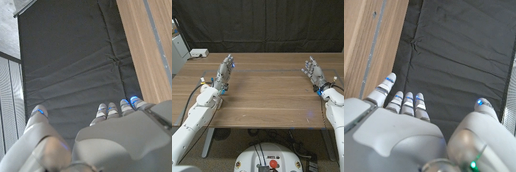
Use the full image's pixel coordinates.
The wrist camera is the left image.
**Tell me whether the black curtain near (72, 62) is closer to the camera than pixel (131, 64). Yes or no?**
no

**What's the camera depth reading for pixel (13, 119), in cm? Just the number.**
142.4

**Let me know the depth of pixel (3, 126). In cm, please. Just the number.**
127.5

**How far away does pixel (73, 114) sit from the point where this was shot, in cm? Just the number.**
70.8

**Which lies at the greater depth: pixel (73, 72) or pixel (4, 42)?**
pixel (4, 42)

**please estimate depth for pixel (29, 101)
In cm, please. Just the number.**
83.7

